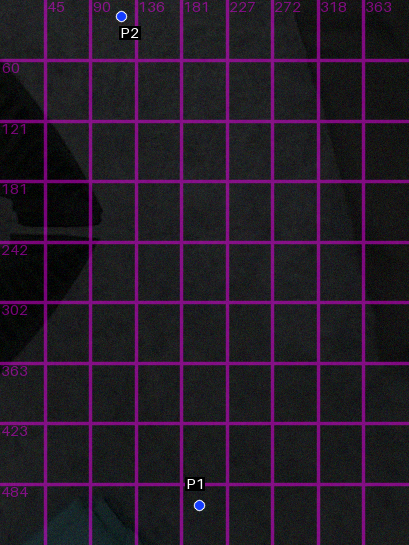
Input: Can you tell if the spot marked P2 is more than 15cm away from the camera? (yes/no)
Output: yes
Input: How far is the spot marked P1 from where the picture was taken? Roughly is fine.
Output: 24cm
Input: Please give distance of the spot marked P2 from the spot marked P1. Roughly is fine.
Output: 22cm
